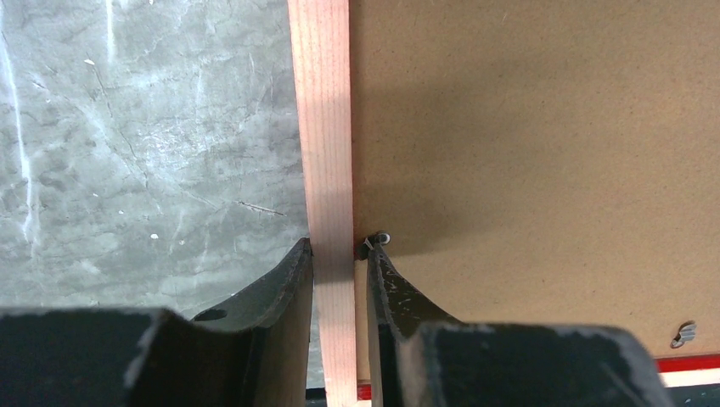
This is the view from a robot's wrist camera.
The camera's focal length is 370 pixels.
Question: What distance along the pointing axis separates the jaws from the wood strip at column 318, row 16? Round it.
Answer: 3 centimetres

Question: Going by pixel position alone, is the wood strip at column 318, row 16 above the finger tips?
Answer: yes

